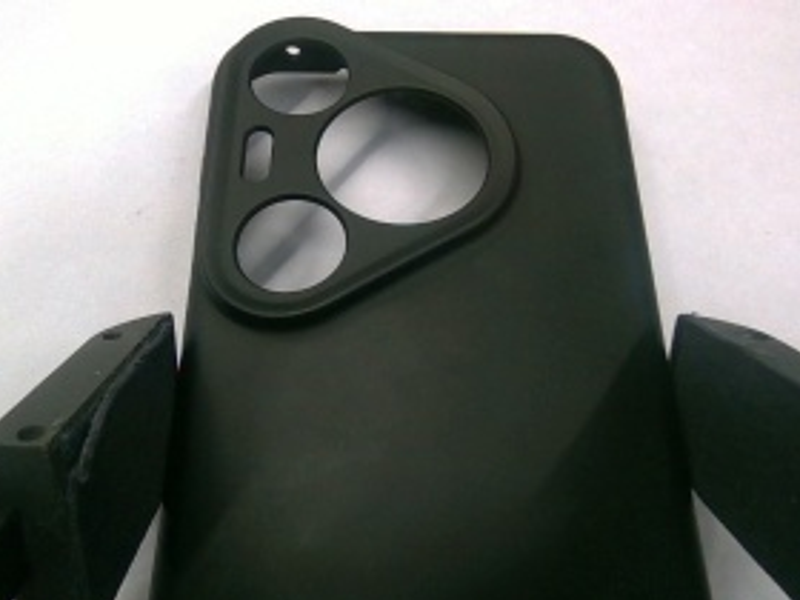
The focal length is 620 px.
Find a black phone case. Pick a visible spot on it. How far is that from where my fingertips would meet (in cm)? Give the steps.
Where the fingertips would meet: pixel (412, 354), depth ~ 11.2 cm
Black phone case: pixel (427, 532), depth ~ 8.0 cm
Forward = object depth - fingertip depth = 8.0 - 11.2 = -3.2 cm
Right of the fingertips ~ -0.1 cm
Down from the fingertips ~ 2.2 cm
Straight-line distance = sqrt(forward**2 + right**2 + down**2) = sqrt((-3.2)**2 + (-0.1)**2 + 2.2**2) = 3.9 cm
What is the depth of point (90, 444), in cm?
6.5
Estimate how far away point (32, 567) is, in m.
0.063
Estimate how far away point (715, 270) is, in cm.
11.3
